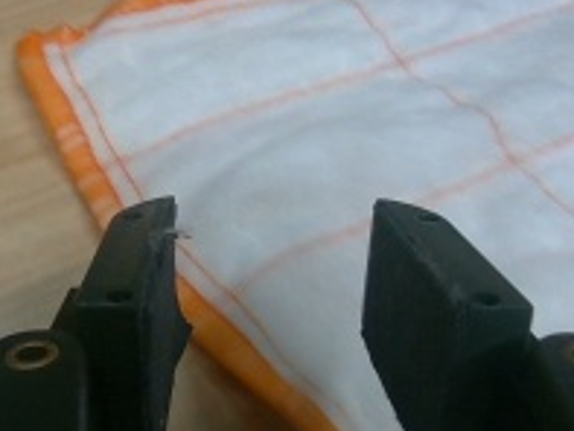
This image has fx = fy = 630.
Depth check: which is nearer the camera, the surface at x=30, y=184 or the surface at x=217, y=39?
surface at x=30, y=184
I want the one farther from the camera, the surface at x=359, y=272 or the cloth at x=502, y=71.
cloth at x=502, y=71
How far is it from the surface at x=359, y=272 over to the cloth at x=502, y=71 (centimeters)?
8.2
